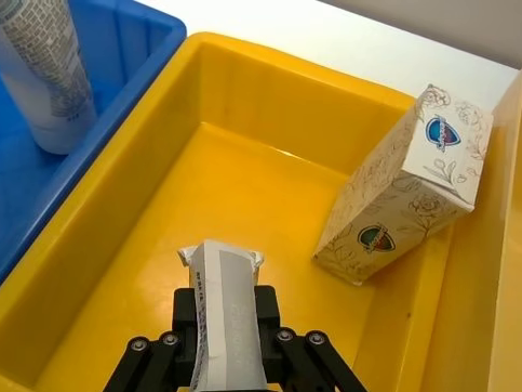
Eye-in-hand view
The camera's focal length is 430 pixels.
(1) What distance separates the speckled carton @ <400, 184> from the camera?
A) 25in B) 13in C) 7in D) 4in
Solution: C
(2) camera to the speckled pack @ <222, 275> distance pls
A) 2in B) 3in C) 6in
Solution: C
(3) How much length does the speckled carton @ <400, 184> have?
A) 32in B) 4in C) 16in D) 8in
Solution: B
